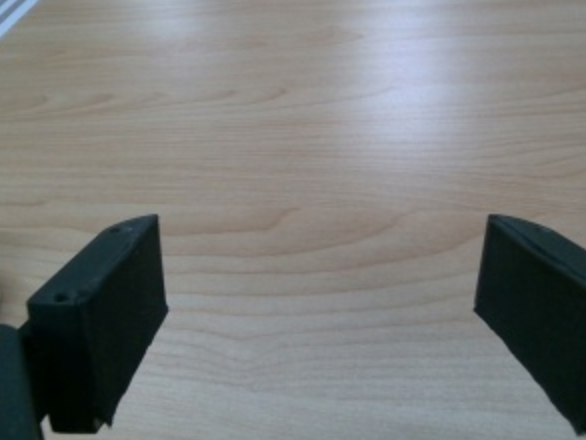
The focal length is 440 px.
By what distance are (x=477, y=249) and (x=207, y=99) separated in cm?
18.2

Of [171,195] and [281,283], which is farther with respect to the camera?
[171,195]

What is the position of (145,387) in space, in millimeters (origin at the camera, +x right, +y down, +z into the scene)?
(-55, 62, 161)

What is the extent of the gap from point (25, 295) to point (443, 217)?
191 mm

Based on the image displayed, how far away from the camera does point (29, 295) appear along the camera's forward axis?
193mm

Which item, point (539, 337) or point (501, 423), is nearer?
point (539, 337)

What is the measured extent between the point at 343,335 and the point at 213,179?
0.353 ft

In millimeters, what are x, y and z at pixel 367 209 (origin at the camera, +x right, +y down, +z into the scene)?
(34, -5, 203)

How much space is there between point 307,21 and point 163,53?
0.359 feet

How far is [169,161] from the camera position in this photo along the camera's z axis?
240mm

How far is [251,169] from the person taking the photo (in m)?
0.23

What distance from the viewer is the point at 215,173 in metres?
0.23

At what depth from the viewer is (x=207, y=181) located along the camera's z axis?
0.744ft

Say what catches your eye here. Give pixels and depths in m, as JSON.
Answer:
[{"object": "bare wooden table", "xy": [343, 125], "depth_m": 0.244}]

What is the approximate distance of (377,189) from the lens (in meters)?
0.21

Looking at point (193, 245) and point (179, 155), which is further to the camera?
point (179, 155)

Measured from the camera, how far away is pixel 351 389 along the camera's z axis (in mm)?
154

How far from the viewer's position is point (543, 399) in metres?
0.15
